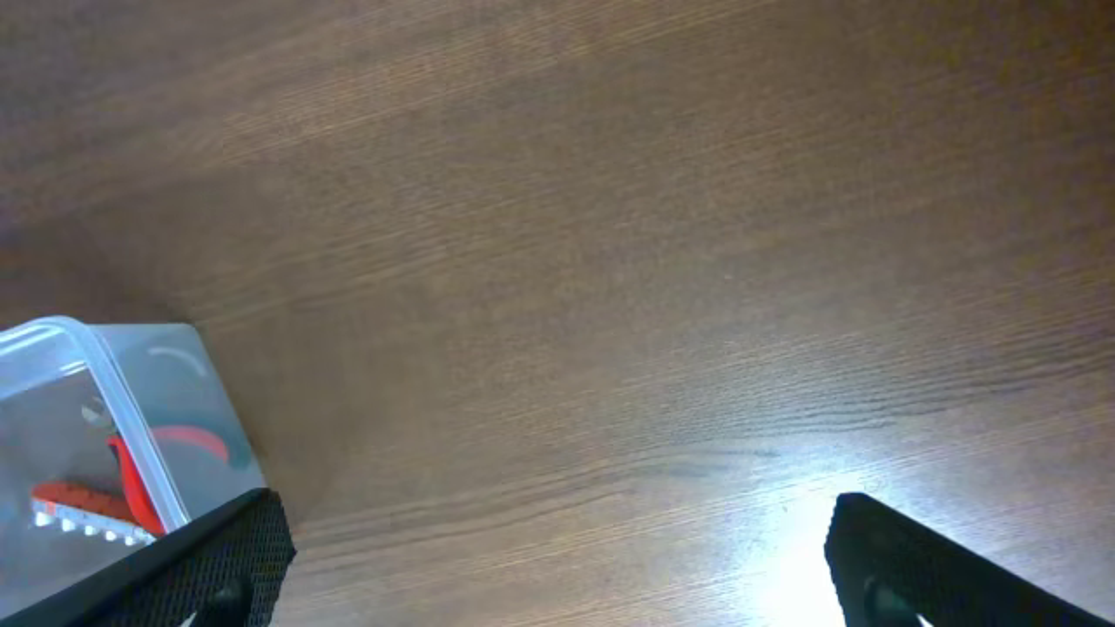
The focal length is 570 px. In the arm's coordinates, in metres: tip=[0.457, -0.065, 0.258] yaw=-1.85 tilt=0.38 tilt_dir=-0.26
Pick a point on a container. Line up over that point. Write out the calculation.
Container: at (98, 380)
Going straight down, the gripper lands at: (557, 345)
Gap right in the picture ≈ -0.220 m
Gap up in the picture ≈ -0.009 m
Picture right, in the arm's axes = (cos(yaw), sin(yaw)) = (cos(-1.85), sin(-1.85)) = (-0.276, -0.961)
Picture up, in the arm's axes = (-sin(yaw), cos(yaw)) = (0.961, -0.276)
Move = gap right × picture right + gap up × picture up = -0.220 × (-0.276, -0.961) + (-0.009) × (0.961, -0.276) = (0.052, 0.214) m
Target = tip + move = (0.457, -0.065) + (0.052, 0.214) = (0.509, 0.149) m
Distance to move = √(0.052² + 0.214²) = 0.220 m
Lined up before moving (within 0.02 m)? 0.220 ≥ 0.02, so no
